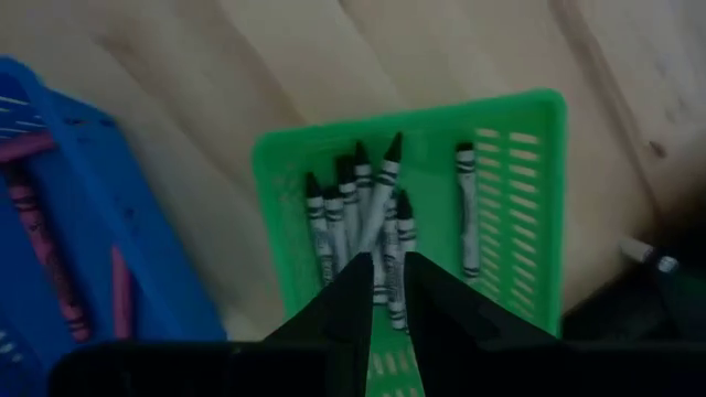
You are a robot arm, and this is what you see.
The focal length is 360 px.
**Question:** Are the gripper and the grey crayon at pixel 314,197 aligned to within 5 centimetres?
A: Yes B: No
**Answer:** A

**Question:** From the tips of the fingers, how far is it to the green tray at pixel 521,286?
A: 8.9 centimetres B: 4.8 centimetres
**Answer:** A

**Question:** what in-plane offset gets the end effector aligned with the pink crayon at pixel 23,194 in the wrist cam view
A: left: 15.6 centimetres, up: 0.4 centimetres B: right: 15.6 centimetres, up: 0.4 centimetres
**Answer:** A

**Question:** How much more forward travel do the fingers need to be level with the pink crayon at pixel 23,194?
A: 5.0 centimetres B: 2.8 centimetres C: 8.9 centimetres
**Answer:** A

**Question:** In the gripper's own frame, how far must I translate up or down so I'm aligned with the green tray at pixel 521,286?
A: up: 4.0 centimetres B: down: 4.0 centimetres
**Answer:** B

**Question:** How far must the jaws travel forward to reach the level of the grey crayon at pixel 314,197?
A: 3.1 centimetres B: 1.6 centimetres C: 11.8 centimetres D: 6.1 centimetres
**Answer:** D

